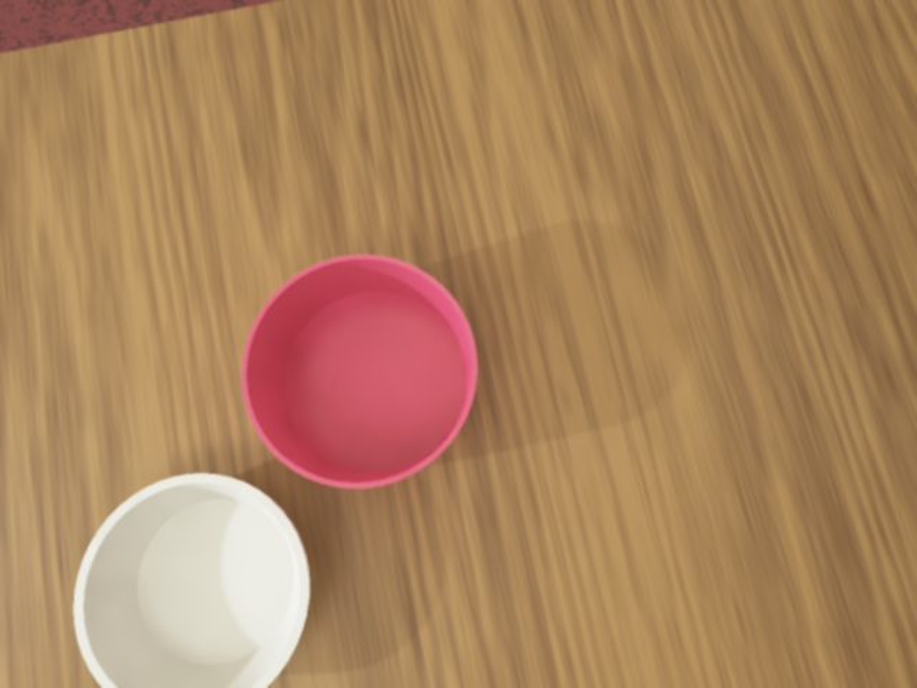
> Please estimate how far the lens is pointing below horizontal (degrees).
80
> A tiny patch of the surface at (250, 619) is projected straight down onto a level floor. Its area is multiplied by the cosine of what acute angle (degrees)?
0
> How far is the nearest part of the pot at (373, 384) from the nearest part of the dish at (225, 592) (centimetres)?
2.2
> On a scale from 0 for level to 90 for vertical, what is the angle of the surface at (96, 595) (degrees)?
74
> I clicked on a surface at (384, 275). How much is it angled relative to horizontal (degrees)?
87
